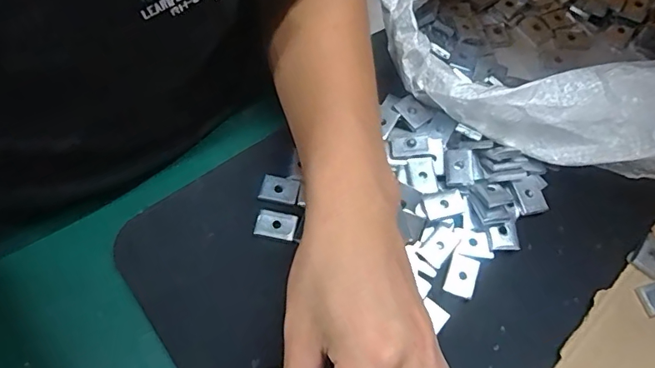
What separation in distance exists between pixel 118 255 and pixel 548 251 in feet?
0.989

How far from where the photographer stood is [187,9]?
0.243m

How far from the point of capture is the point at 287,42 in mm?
313

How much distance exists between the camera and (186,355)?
0.306 meters

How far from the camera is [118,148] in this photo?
313 millimetres

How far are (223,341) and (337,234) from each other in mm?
126

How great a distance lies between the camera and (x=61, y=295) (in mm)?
319

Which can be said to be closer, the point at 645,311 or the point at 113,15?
the point at 113,15

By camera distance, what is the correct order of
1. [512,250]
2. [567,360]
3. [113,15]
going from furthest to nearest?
[512,250] → [567,360] → [113,15]

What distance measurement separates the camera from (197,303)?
31.9 centimetres

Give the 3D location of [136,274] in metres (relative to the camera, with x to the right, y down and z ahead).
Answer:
(-0.130, 0.061, 0.326)

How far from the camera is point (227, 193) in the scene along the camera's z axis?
34.9cm

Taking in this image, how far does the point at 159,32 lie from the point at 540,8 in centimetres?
35.5

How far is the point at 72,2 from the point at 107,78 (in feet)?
0.168

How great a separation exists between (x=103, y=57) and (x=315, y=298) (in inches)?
6.18

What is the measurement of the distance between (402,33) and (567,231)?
0.622ft

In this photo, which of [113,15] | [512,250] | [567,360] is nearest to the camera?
[113,15]

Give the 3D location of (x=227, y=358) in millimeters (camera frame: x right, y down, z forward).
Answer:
(-64, 111, 306)

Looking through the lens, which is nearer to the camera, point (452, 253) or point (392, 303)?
point (392, 303)

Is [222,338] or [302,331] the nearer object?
[302,331]

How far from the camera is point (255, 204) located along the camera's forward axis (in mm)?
347

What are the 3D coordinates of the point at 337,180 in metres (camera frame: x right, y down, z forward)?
(0.006, -0.002, 0.254)

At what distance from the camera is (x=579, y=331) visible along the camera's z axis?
0.314 meters
